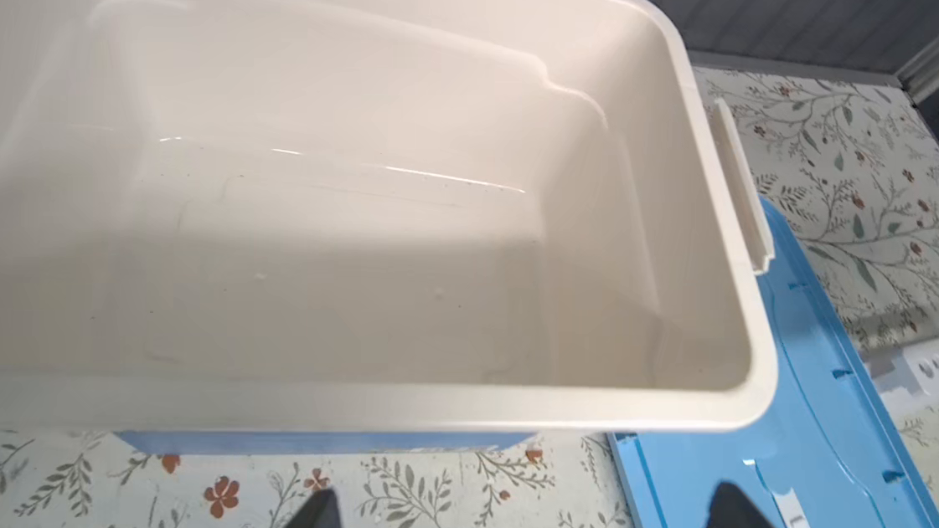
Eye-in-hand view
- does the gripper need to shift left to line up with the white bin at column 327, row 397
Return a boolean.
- true
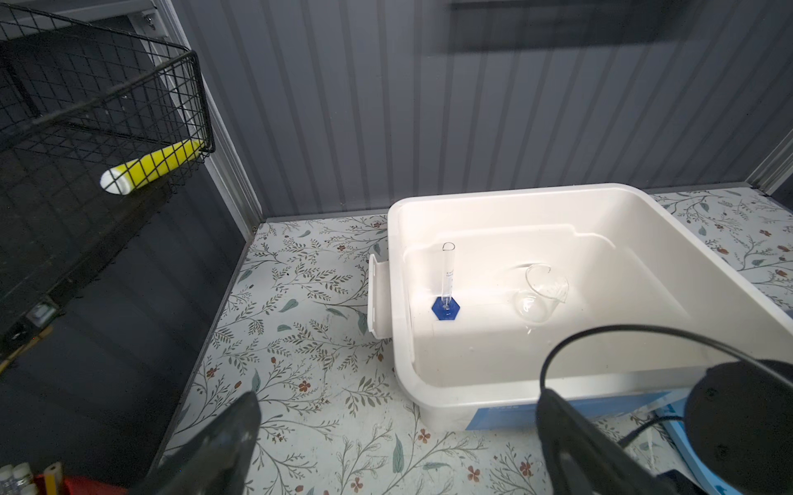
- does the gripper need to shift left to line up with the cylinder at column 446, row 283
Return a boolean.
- false
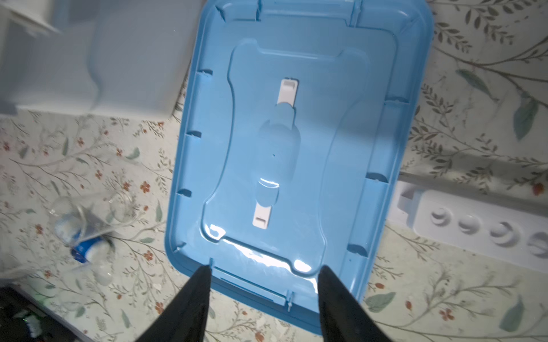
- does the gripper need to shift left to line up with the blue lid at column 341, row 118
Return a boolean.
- false
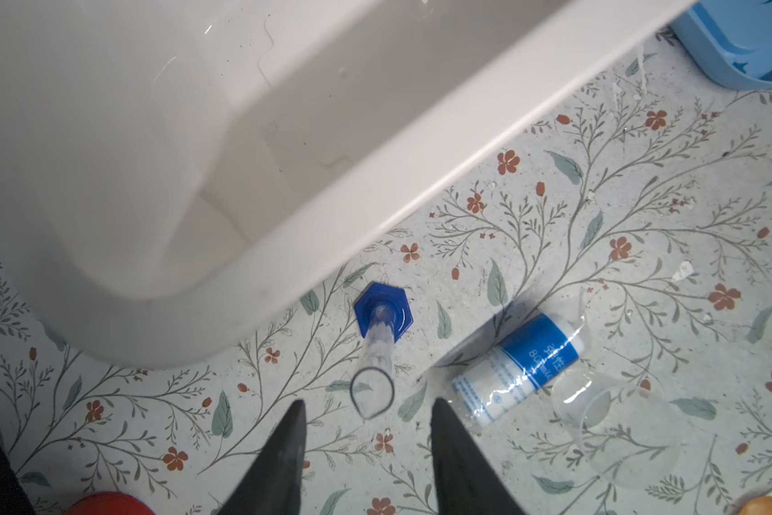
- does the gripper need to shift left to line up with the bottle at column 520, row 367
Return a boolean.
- false
